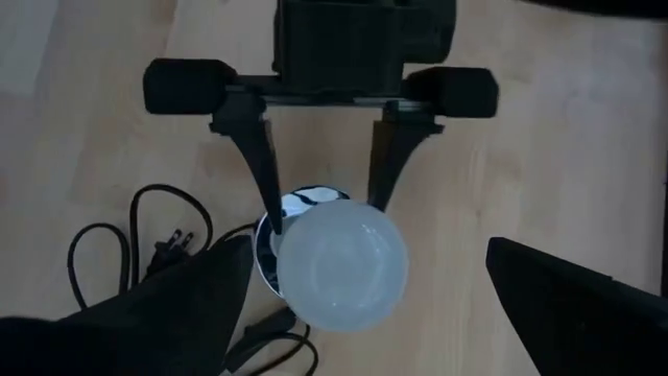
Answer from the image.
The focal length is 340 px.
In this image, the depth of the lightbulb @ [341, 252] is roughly 14.1 centimetres.
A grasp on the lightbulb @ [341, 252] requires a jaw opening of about 5.6 centimetres.
